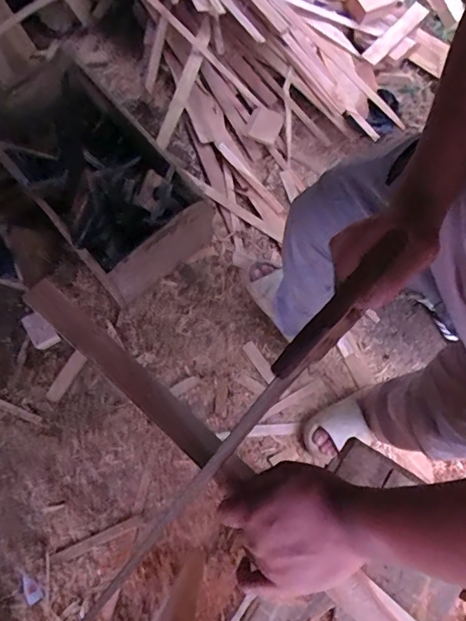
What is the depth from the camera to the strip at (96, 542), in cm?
110.2
